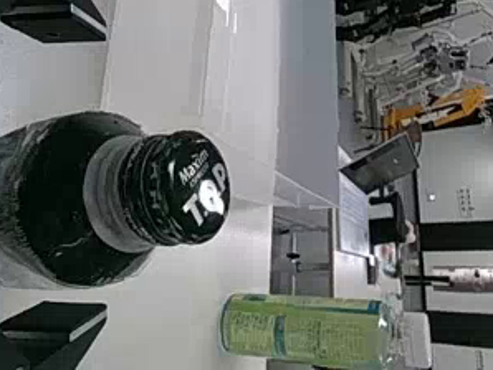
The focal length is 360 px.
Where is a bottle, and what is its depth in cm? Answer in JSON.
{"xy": [100, 192], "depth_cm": 11.1}
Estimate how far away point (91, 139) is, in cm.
12.0
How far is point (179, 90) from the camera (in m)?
0.199
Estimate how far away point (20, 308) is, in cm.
18.2
